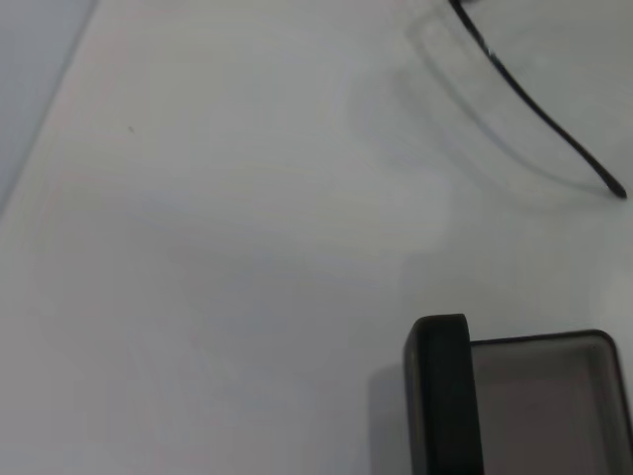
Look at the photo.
Operator: Calculate the distance from the surface at 190,44 to the spot @ 514,397.
Robot: 28.0 cm.
Operator: Tell me how far into the scene the spot @ 514,397 sits, measured from the camera.
Robot: 25.7 cm.
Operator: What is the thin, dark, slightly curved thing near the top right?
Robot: It looks like the arm of a pair of glasses, or a similar thin dark strip.
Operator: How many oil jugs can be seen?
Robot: There are no oil jugs in view.
Operator: Which is closer: the surface at 357,399, the surface at 190,44?
Robot: The surface at 357,399.
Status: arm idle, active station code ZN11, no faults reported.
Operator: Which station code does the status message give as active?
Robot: Station code ZN11
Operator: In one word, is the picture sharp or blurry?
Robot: Blurry
Operator: What is the depth value of the surface at 529,327?
Robot: 27.1 cm.
